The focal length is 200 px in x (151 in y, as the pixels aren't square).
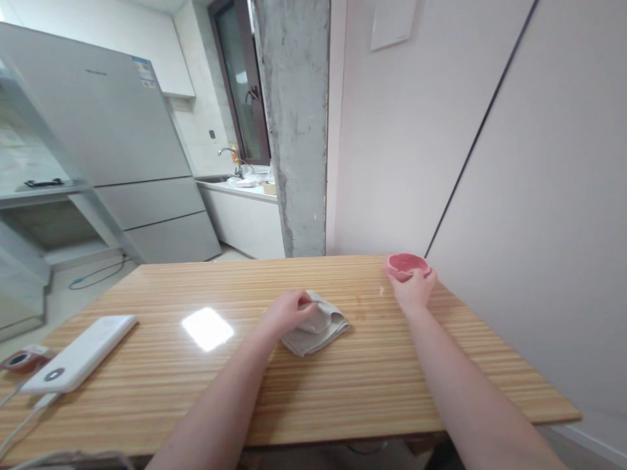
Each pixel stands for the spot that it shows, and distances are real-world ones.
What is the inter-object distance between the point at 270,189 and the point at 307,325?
0.919 m

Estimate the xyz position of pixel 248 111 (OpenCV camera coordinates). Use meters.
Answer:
(-0.575, -1.449, 1.751)

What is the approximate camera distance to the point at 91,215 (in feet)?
5.153

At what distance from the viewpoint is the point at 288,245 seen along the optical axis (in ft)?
3.366

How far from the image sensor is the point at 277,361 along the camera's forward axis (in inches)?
13.58

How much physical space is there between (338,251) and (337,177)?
1.410ft

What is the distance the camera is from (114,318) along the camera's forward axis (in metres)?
0.426

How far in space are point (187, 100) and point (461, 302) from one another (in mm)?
2790

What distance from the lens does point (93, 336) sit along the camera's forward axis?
0.372 metres

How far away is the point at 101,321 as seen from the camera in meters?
0.417

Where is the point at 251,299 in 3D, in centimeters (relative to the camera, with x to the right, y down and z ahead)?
(-15.3, 20.9, 49.5)

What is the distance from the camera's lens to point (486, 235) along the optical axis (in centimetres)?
55.2

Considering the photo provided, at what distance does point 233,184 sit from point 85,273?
5.836 ft

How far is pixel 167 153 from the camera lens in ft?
3.982

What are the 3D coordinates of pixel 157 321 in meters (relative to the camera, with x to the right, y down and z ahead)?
(-0.347, 0.253, 0.444)

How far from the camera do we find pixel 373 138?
60.0cm
